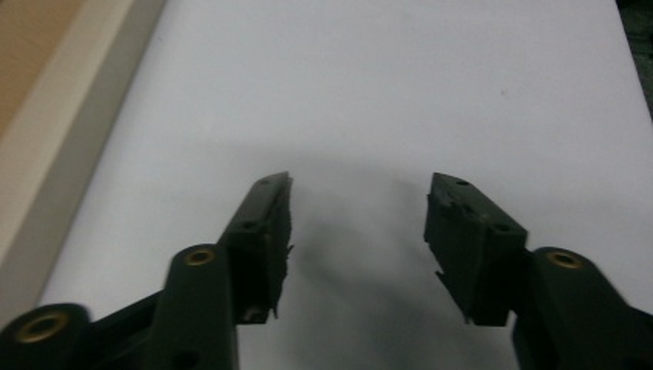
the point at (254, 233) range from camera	7.2 cm
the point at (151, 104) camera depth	16.3 cm
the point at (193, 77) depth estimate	17.0 cm
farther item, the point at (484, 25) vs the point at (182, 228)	The point at (484, 25)
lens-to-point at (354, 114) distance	15.4 cm
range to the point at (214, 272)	6.4 cm
